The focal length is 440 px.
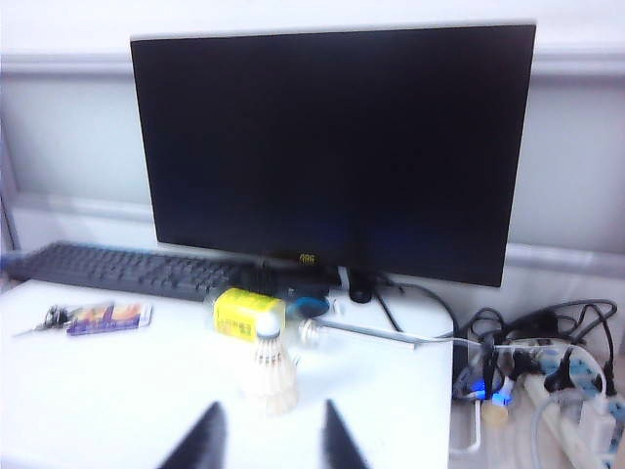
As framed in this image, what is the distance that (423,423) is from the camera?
48.0 cm

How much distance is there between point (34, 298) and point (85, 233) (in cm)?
21.2

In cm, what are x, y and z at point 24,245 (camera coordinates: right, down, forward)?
(-64.7, 2.8, 98.5)

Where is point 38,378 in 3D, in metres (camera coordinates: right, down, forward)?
(-0.346, 0.180, 0.551)

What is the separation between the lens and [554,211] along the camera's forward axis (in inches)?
25.91

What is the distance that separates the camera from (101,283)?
75.4 centimetres

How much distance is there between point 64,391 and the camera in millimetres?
530

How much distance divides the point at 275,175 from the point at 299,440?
0.348m

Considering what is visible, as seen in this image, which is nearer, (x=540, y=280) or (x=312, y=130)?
(x=312, y=130)

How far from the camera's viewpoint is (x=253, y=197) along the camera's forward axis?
26.10 inches

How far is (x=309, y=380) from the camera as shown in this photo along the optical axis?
545 millimetres

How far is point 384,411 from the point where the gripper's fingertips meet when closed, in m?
0.440

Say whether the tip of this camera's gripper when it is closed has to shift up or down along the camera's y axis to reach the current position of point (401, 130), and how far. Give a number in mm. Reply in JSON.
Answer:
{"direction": "up", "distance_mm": 166}

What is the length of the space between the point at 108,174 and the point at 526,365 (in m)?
0.786

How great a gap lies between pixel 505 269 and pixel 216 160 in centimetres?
47.1

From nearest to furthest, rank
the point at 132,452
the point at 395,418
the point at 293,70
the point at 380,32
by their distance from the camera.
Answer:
1. the point at 132,452
2. the point at 395,418
3. the point at 380,32
4. the point at 293,70

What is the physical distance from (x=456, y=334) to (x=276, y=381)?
286mm

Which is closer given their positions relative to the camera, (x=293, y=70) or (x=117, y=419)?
(x=117, y=419)

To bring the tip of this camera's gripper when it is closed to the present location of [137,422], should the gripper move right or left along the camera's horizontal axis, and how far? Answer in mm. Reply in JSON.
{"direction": "left", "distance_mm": 188}

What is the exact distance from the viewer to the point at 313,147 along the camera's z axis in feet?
1.979

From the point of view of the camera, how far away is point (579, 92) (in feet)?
1.955

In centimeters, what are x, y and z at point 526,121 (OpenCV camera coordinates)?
(29.3, -15.6, 62.7)

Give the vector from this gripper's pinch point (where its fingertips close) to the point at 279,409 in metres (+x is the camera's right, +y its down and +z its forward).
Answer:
(-0.033, 0.158, 0.396)

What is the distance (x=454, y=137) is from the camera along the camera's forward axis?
540 mm

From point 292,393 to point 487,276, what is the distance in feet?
0.961

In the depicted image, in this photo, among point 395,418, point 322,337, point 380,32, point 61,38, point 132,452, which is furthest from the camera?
point 61,38

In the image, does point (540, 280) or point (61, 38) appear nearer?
point (540, 280)
